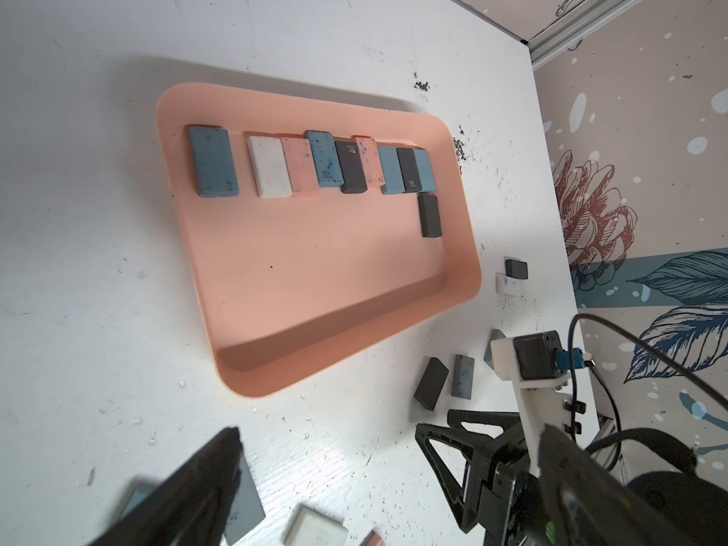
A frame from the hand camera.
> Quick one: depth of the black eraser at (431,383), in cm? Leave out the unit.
32.6
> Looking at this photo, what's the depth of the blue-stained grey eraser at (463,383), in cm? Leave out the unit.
35.0
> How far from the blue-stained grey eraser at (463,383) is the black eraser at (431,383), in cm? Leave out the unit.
5.0
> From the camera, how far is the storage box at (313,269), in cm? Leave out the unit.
26.6
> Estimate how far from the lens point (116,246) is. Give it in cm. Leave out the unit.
19.9
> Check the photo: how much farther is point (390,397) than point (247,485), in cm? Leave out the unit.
8.2
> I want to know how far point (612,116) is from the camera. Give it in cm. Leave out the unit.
51.8
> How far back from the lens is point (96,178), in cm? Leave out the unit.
19.7
